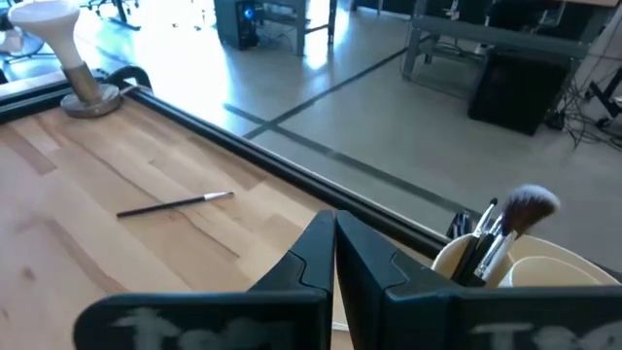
Prompt: What is the distance between the camera and the surface at (454, 314)?
a: 4 centimeters
b: 14 centimeters
c: 28 centimeters
d: 7 centimeters
Response: a

Prompt: The surface at (256, 66) is how far from the camera?
a: 299 centimeters
b: 137 centimeters
c: 1430 centimeters
d: 654 centimeters
Response: a

Prompt: For the brass-coloured stand seen at (84, 84) and the cream-white cup seen at (544, 267), which is farther from the camera?
a: the brass-coloured stand
b: the cream-white cup
Response: a

Prompt: Tell me which of the dark rail seen at (283, 170) and the surface at (577, 139) sits nearer to the lens.
a: the dark rail seen at (283, 170)
b: the surface at (577, 139)
Response: a

Prompt: the surface at (92, 295) further from lens than the surface at (265, 93)
a: Yes
b: No
Response: b

Prompt: distance from camera to the surface at (100, 192)?
a: 80 centimeters
b: 41 centimeters
Response: b

Prompt: depth from camera for the surface at (509, 61)
a: 110 centimeters
b: 704 centimeters
c: 204 centimeters
d: 379 centimeters
Response: c

